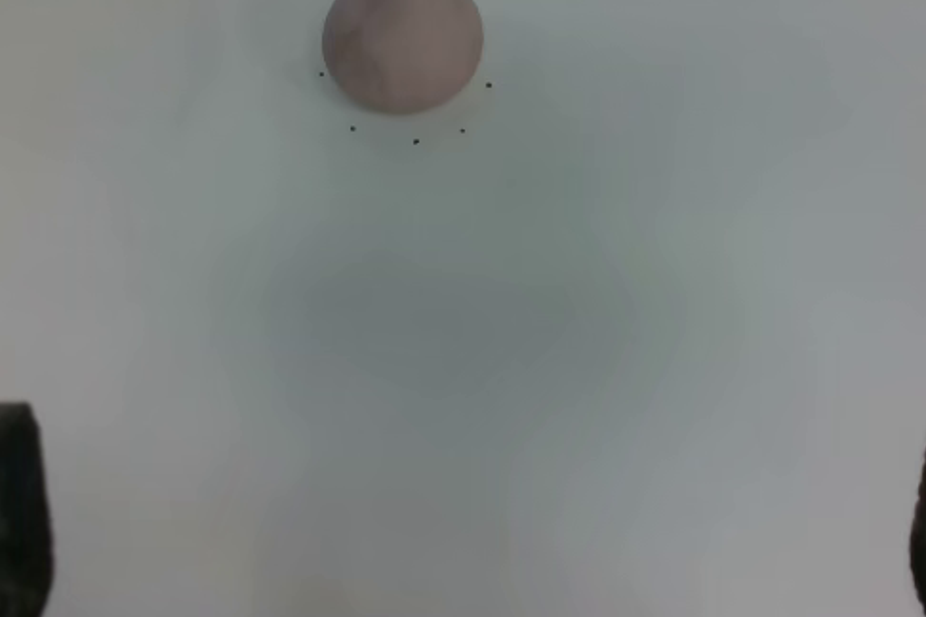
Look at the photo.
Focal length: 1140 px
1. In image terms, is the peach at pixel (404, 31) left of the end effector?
yep
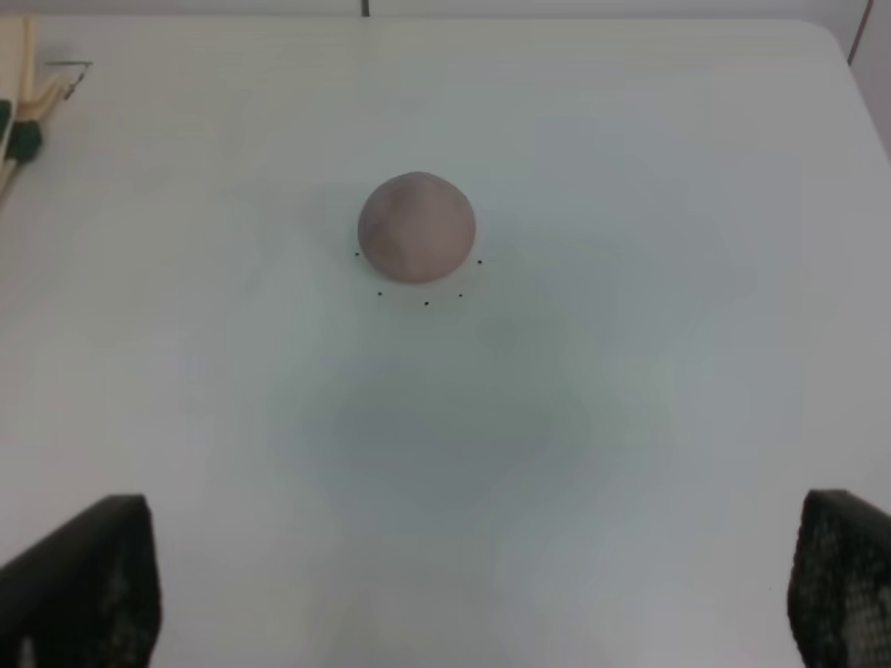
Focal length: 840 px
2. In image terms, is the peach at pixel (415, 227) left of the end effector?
yep
